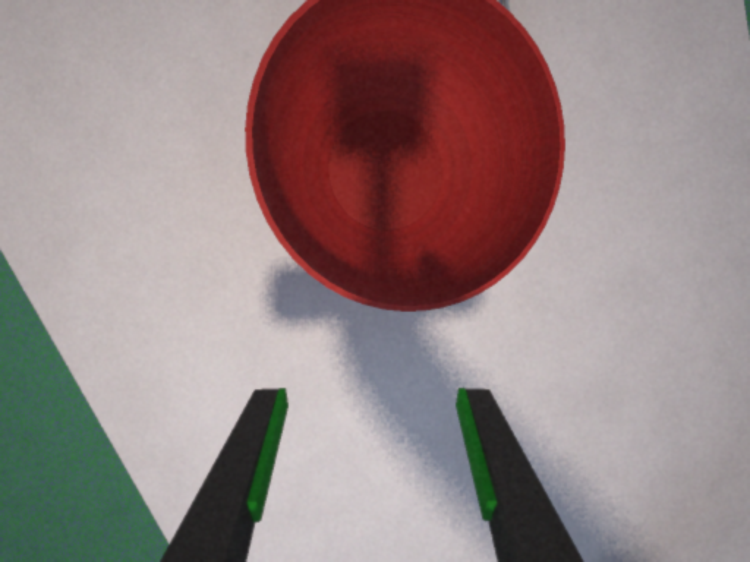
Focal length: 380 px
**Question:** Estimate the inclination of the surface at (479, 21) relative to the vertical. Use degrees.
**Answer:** About 4°.

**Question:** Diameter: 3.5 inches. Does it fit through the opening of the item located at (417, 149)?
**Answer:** Yes.

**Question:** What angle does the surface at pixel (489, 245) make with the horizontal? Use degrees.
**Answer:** About 72°.

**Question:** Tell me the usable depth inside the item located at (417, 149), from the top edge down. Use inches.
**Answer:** About 3.0 inches.

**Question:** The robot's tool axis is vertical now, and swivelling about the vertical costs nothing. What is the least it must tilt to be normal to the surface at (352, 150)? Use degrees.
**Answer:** About 0°.

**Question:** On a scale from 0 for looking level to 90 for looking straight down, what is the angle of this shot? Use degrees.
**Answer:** About 77°.

